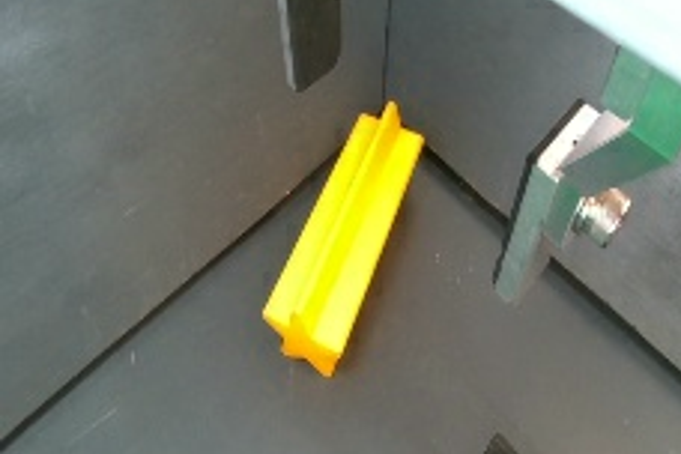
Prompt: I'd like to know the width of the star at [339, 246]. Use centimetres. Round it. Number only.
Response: 5

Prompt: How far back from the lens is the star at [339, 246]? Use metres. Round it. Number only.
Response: 0.30

